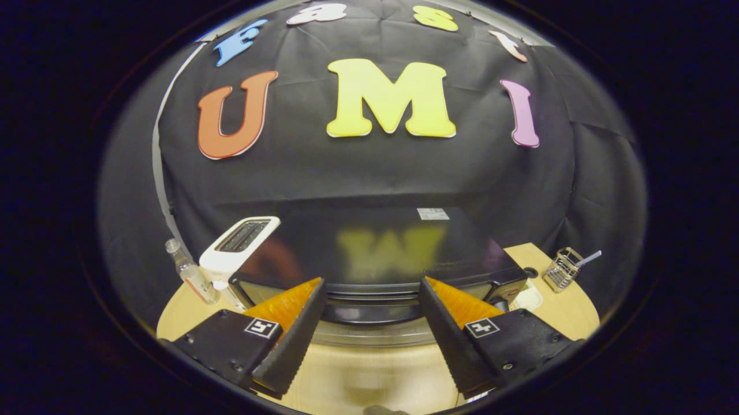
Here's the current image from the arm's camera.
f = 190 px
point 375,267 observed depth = 18.4cm
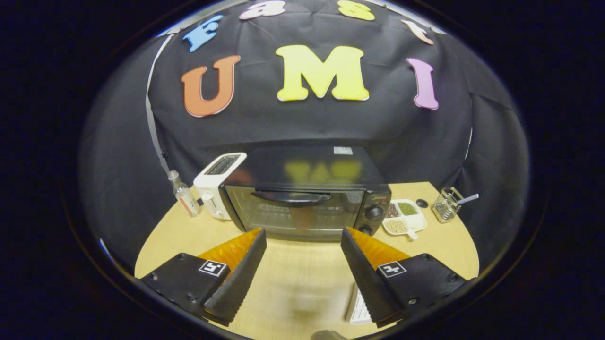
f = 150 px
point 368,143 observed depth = 57.5cm
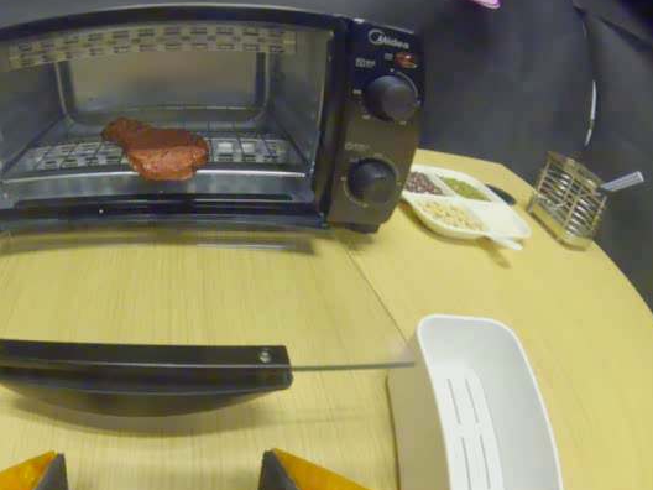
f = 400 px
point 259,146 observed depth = 35.8cm
